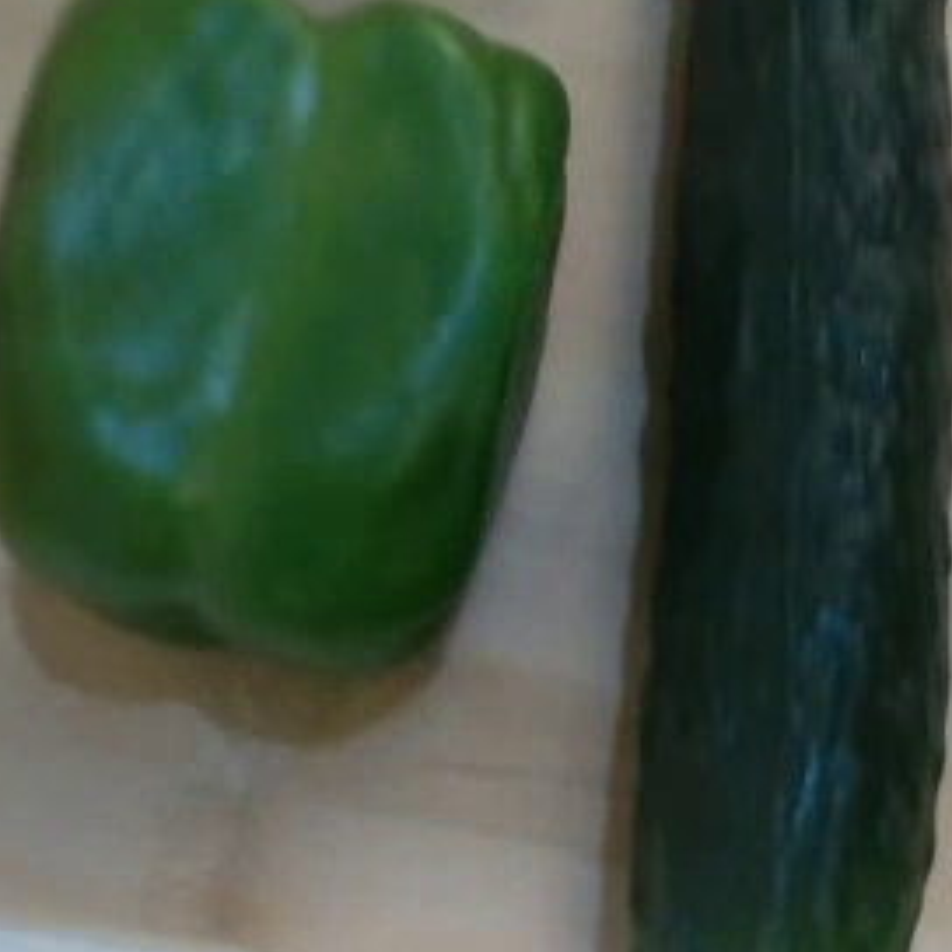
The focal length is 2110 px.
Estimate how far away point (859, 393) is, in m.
0.25
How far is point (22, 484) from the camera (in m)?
0.24
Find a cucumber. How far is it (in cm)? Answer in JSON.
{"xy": [799, 498], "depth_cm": 25.1}
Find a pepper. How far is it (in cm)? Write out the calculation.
Pixel: (271, 302)
Edge pixels: (194, 642), (322, 18)
Size in the image = sqrt((322 - 194)**2 + (642 - 18)**2) = 637 px
Real size ~ 7.5 cm
Distance from the camera = focal length * real size / size in the image = 2110 * 7.5 / 637 = 24.8 cm
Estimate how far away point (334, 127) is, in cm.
24.3
